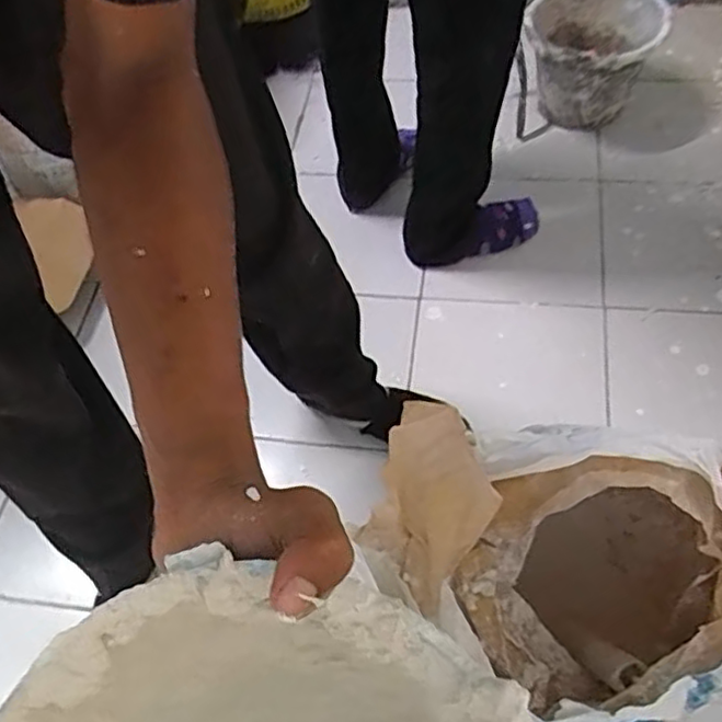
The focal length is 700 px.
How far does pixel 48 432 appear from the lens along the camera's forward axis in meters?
0.718

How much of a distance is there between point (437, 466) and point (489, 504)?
4.0cm

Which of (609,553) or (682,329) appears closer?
(609,553)

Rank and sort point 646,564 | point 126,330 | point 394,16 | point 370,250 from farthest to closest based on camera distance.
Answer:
point 370,250, point 394,16, point 646,564, point 126,330

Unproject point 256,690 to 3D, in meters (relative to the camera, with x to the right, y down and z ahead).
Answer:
(-0.044, 0.140, 0.283)

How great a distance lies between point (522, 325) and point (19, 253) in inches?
29.43

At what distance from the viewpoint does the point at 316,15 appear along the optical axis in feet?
3.712

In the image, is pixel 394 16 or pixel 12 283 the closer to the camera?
pixel 12 283

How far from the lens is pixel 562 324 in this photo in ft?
3.678

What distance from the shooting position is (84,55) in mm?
352

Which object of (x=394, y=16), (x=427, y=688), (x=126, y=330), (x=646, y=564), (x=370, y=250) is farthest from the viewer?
(x=370, y=250)

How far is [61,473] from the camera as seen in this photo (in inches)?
29.15

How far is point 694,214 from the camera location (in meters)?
1.194

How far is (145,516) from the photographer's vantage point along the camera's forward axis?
0.865 m

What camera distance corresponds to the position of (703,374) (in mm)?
1029

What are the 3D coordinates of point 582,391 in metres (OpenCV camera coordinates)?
(0.322, 0.048, 1.034)

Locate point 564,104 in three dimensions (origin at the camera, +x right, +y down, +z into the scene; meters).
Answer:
(0.363, -0.453, 1.318)

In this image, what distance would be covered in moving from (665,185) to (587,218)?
0.146 m

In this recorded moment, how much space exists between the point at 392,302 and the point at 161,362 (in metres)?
0.860

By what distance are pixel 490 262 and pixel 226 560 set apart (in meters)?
1.028

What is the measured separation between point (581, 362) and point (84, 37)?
87.2 cm

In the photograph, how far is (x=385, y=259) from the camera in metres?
1.244
